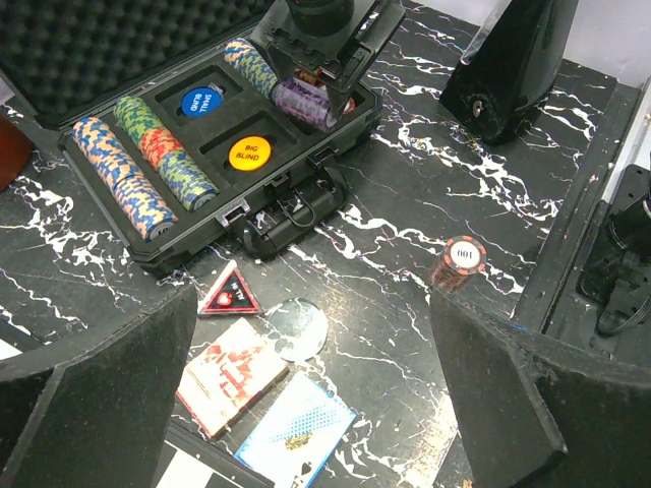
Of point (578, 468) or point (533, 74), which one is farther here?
point (533, 74)

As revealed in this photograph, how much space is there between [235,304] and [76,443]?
13.38 inches

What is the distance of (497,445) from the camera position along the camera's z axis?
9.5cm

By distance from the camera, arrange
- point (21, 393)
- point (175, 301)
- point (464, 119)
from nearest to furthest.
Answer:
point (21, 393) → point (175, 301) → point (464, 119)

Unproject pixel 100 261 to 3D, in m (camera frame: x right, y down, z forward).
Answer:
(-0.243, 0.016, 0.442)

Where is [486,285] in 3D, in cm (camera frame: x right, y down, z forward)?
(18.1, 4.1, 42.6)

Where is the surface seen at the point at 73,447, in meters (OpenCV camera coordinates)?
(-0.046, 0.038, 0.074)

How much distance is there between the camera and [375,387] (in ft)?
1.252

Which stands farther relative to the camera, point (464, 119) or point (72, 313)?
point (464, 119)

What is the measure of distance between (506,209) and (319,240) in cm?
22.3

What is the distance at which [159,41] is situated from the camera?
0.482m

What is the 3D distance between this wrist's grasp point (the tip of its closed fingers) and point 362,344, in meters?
0.267

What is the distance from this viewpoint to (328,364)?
39.1 cm

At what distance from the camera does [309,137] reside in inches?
17.61

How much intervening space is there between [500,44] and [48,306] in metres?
0.566

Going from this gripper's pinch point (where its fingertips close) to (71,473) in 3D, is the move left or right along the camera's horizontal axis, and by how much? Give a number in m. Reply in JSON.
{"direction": "left", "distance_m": 0.046}

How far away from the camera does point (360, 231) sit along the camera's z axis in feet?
1.495

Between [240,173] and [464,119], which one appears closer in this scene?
[240,173]

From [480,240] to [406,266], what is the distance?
0.093 m

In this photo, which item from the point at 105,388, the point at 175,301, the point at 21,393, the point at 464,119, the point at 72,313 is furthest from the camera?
the point at 464,119

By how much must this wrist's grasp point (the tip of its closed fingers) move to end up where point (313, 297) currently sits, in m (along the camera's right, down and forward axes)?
(-0.003, 0.035, 0.272)

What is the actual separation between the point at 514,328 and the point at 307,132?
394 millimetres

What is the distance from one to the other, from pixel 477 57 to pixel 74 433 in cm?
52.2

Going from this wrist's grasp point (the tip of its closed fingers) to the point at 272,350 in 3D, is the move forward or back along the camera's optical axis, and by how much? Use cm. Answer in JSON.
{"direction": "forward", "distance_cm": 22.9}

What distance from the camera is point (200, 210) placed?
408 millimetres

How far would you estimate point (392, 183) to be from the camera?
1.586 ft

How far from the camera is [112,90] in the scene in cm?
47.6
